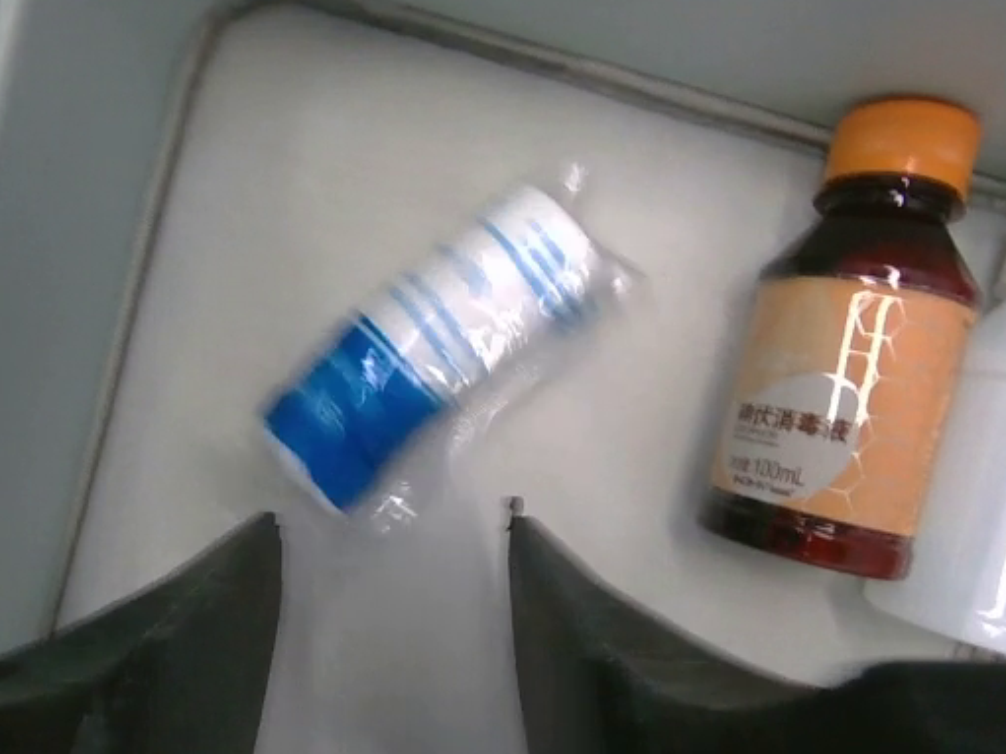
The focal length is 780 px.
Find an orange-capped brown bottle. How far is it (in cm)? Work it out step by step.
Position in the image: (863, 319)
Edges: (798, 560), (920, 100)
Apparent size = sqrt((920 - 798)^2 + (560 - 100)^2) = 476 px
Physical size: about 10.0 cm
Depth = focal length * physical size / apparent size = 780 * 10.0 / 476 = 16.4 cm
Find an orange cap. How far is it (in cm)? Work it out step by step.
Position in the image: (892, 136)
Edges: (900, 171), (909, 99)
Apparent size = sqrt((909 - 900)^2 + (171 - 99)^2) = 73 px
Physical size: about 1.5 cm
Depth = focal length * physical size / apparent size = 780 * 1.5 / 73 = 16.0 cm
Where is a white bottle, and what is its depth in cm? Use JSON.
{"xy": [967, 591], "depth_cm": 16.2}
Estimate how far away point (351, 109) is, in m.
0.191
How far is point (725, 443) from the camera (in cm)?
17.4
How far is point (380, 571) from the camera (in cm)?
19.7
